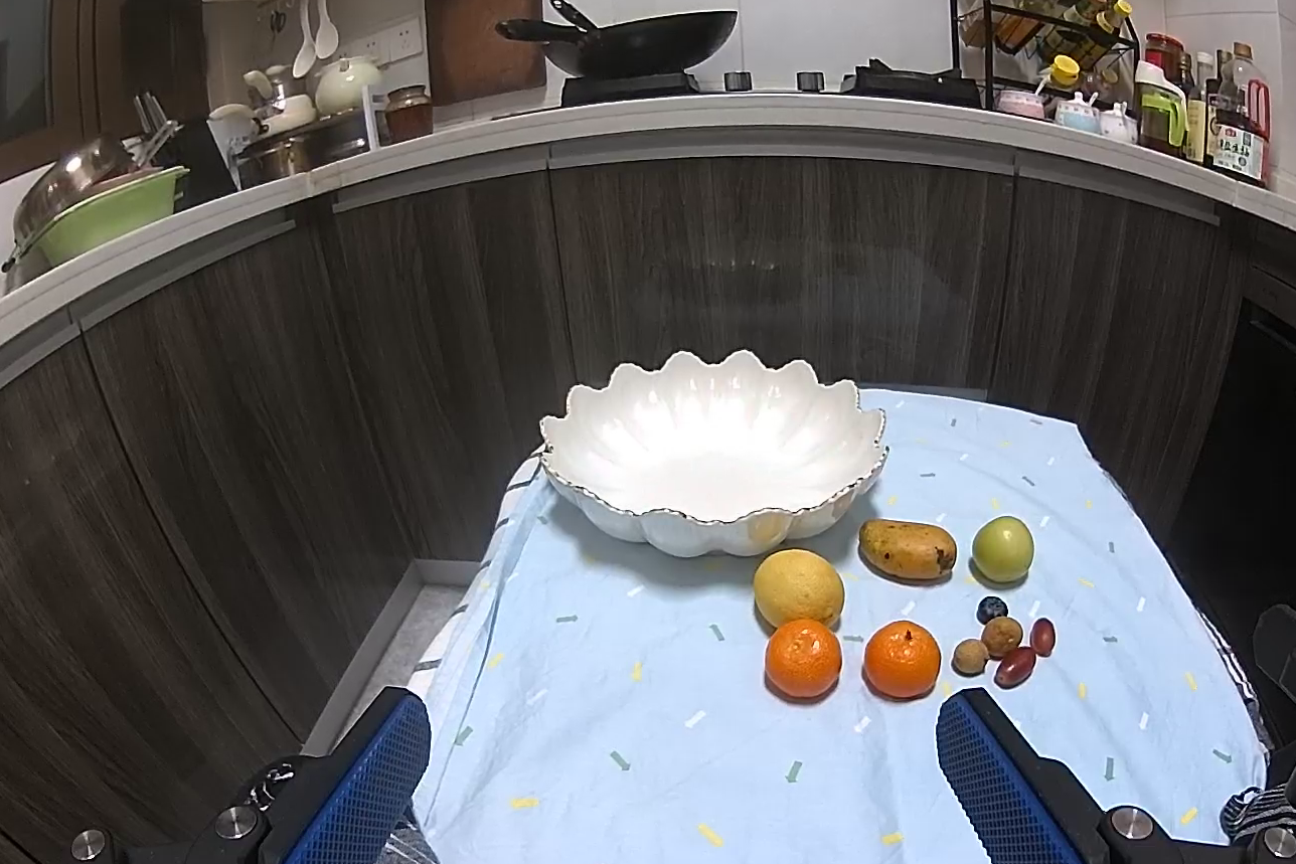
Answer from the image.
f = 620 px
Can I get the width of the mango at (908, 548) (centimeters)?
4.3 centimetres
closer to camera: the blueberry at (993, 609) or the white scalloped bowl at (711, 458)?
the blueberry
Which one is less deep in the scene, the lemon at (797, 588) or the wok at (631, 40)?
the lemon
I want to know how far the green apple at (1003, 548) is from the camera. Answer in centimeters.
39.7 centimetres
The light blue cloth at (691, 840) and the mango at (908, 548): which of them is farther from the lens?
the mango
